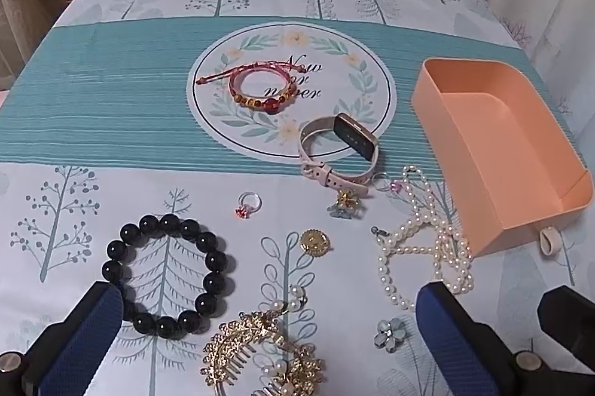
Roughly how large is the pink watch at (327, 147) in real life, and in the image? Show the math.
Actual size ~ 6.8 cm
Endpoints: (299, 139), (376, 162)
Size in the image = sqrt((376 - 299)**2 + (162 - 139)**2) = 80 px
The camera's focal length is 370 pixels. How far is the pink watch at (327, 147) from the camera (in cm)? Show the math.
Distance = focal length * actual size / size in the image = 370 * 6.8 / 80 = 31.4 cm
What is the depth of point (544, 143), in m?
0.29
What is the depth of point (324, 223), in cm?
26.9
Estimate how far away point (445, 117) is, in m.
0.28
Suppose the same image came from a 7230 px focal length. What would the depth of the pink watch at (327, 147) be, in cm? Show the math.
Distance = focal length * actual size / size in the image = 7230 * 6.8 / 80 = 614.5 cm
